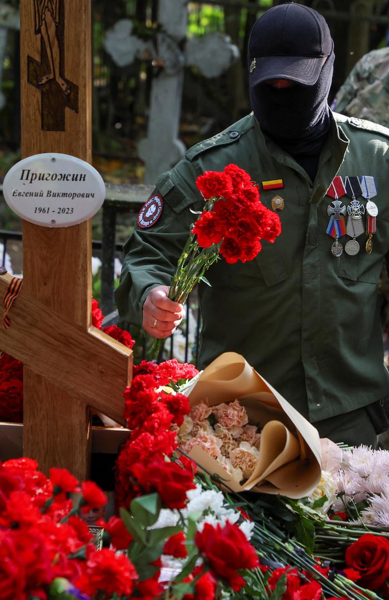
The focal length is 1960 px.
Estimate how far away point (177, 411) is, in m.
3.42
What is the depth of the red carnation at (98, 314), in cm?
360.6
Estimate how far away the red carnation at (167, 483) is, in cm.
314.7
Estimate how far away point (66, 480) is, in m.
3.26
